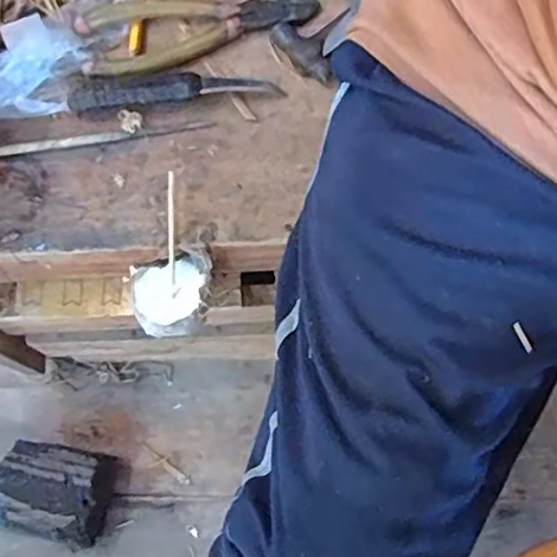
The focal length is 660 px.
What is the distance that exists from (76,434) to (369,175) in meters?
0.47

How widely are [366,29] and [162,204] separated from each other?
0.556ft

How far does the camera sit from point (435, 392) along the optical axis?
343mm

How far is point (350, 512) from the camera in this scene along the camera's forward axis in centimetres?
34.8

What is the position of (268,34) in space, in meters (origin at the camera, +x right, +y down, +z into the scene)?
(-0.007, -0.174, 0.481)

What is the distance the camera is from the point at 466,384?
1.147 feet

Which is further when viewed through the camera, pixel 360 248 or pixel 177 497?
pixel 177 497

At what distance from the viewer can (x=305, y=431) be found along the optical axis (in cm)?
36.1

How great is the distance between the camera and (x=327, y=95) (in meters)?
0.47

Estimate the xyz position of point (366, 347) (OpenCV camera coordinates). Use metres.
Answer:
(0.047, 0.037, 0.353)

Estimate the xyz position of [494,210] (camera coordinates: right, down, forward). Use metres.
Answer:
(0.109, -0.034, 0.338)

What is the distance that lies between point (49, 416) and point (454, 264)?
0.50m

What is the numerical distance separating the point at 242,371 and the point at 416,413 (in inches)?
15.14

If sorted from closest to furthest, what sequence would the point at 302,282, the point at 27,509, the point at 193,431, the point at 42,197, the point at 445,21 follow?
1. the point at 445,21
2. the point at 302,282
3. the point at 42,197
4. the point at 27,509
5. the point at 193,431

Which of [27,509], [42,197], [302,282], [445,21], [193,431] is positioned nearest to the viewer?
[445,21]

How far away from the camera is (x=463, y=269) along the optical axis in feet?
1.11

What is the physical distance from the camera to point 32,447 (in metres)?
0.64

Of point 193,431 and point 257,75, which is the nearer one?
point 257,75

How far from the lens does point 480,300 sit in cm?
34.0

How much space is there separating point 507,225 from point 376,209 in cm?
6.6

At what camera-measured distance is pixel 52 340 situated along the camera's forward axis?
1.833 ft

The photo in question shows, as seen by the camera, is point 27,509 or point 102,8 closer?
point 102,8

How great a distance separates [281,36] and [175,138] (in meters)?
0.10
